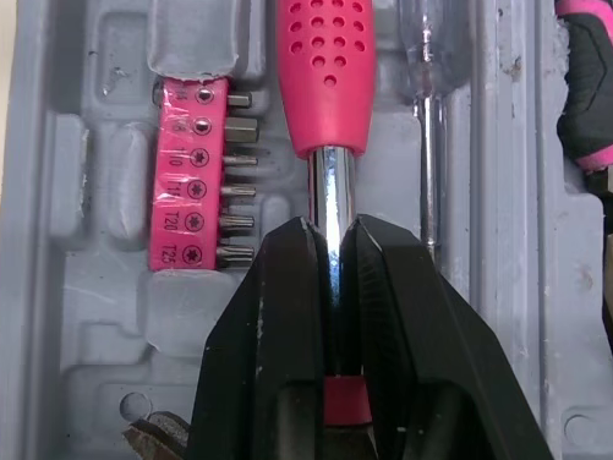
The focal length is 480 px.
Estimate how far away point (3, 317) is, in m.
0.105
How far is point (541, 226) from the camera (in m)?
0.112
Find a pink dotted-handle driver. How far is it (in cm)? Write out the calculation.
Pixel: (326, 11)
Endpoints: (278, 26), (372, 23)
Size in pixels = √((372 − 278)² + (26 − 23)²) = 94 px
Real size ≈ 2.1 cm
Depth = focal length × real size ÷ size in pixels = 480 × 2.1 ÷ 94 = 10.7 cm
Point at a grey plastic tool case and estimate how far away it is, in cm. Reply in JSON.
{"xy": [97, 338], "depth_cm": 11.6}
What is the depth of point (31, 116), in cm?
10.9
